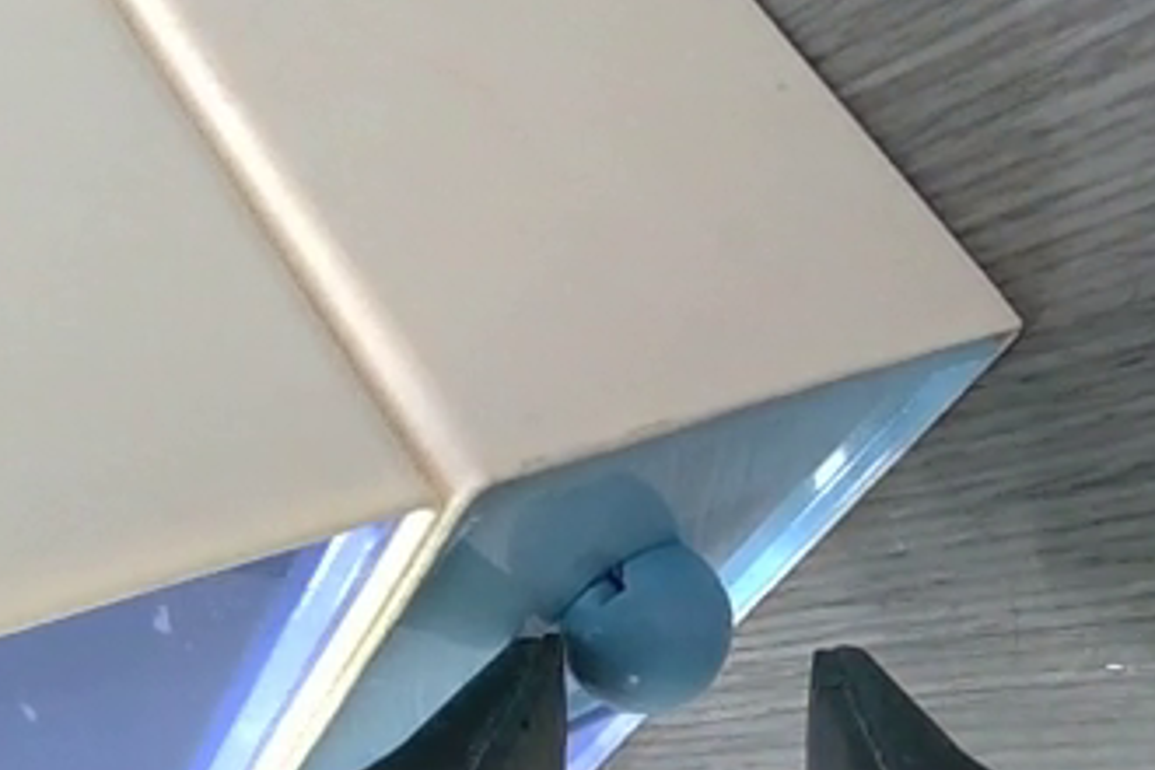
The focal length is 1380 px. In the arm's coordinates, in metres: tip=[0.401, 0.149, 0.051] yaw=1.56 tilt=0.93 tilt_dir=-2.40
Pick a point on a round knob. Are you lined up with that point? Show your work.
Round knob: pixel (645, 631)
Spot straight below the gripper: (682, 673)
Gap right in the image ~ 0.003 m
Gap up in the image ~ 0.007 m
Image right, in the arm's axes = (cos(yaw), sin(yaw)) = (cos(1.56), sin(1.56)) = (0.011, 1.000)
Image up, in the arm's axes = (-sin(yaw), cos(yaw)) = (-1.000, 0.011)
Move = gap right * image right + gap up * image up = 0.003 * (0.011, 1.000) + 0.007 * (-1.000, 0.011) = (-0.007, 0.003) m
Target = tip + move = (0.401, 0.149) + (-0.007, 0.003) = (0.394, 0.152) m
Length of the move = sqrt((-0.007)**2 + 0.003**2) = 0.008 m
Lined up (within 0.02 m)? 0.008 < 0.02, so yes
